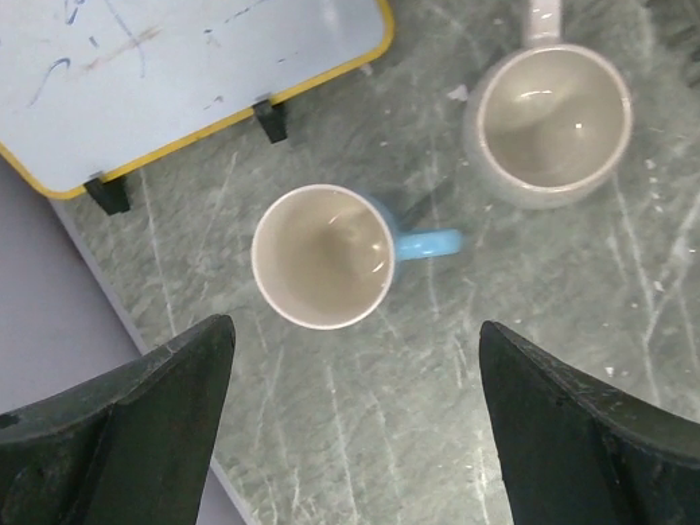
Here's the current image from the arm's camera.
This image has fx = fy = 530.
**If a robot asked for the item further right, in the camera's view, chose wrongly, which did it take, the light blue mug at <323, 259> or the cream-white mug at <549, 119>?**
The light blue mug.

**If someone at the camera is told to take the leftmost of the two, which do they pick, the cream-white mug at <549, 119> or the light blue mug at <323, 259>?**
The light blue mug.

